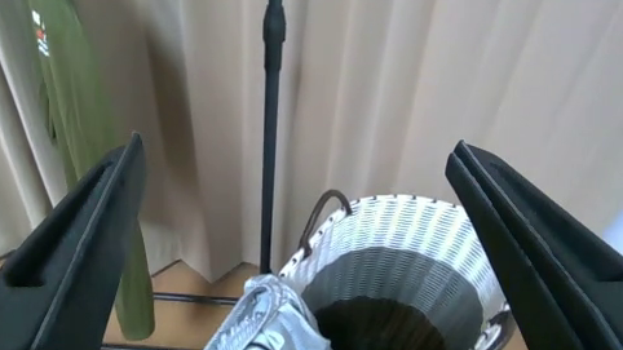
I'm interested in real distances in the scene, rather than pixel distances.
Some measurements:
Euclidean distance the point at (x=341, y=172) to the point at (x=520, y=41):
40.6 cm
the point at (x=562, y=38) vs the point at (x=256, y=298) farther:
The point at (x=562, y=38)
closest between the point at (x=520, y=41) and the point at (x=188, y=231):
The point at (x=520, y=41)
the point at (x=511, y=21) distance from viewpoint:
74.7 cm
distance from camera to the point at (x=219, y=231):
108.8 cm
camera-to-point at (x=341, y=172) distance:
92.0 cm
